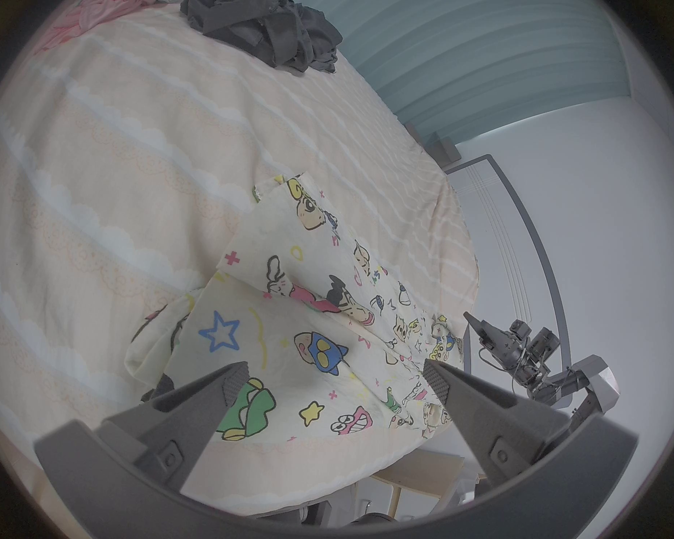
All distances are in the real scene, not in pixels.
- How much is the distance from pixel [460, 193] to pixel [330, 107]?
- roughly 1.09 m
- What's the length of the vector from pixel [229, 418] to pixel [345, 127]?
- Just about 0.46 m.
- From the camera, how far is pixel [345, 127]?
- About 0.33 m.
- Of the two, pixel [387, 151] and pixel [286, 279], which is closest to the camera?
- Should be pixel [286, 279].
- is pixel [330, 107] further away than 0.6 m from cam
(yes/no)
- No
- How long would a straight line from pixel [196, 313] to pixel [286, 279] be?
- approx 0.06 m
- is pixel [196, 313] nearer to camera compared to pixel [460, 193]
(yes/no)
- Yes
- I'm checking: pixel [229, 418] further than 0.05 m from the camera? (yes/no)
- Yes
